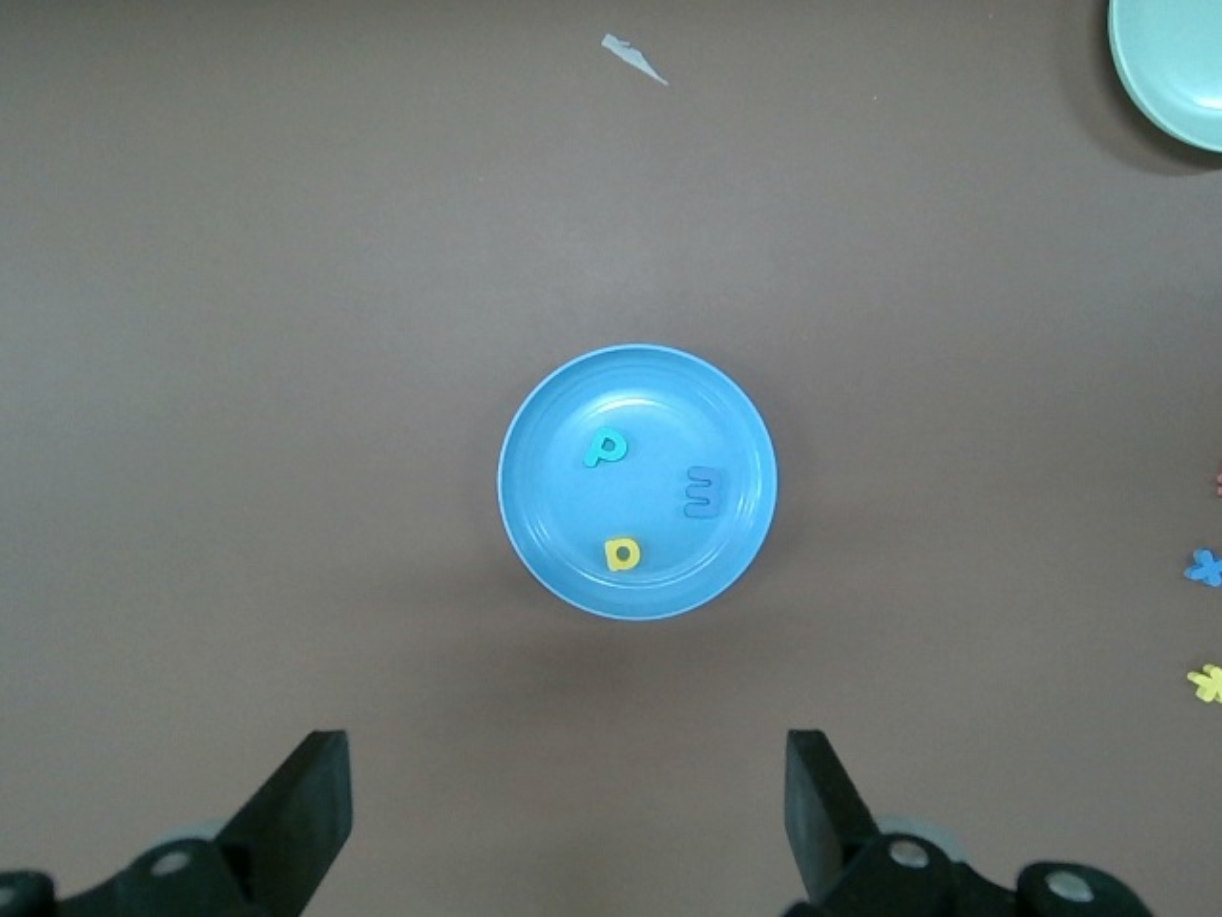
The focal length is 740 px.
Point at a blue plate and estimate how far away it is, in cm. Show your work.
Pixel: (638, 459)
Opposite edges: (499, 482), (776, 482)
Size in the image = 776 - 499 = 277 px
True size ≈ 19.7 cm
Depth = focal length × true size / size in the image = 740 × 19.7 / 277 = 52.6 cm
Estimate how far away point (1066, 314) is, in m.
0.541
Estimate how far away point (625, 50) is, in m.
0.518
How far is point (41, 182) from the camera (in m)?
0.522
